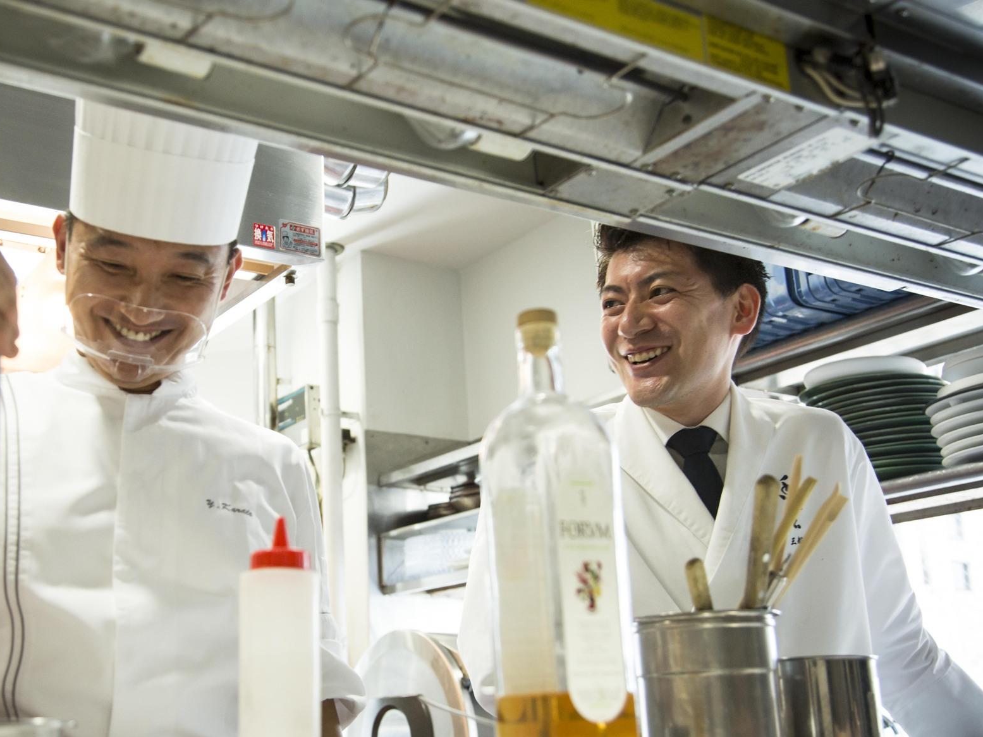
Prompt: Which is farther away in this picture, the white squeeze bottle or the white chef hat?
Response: the white chef hat

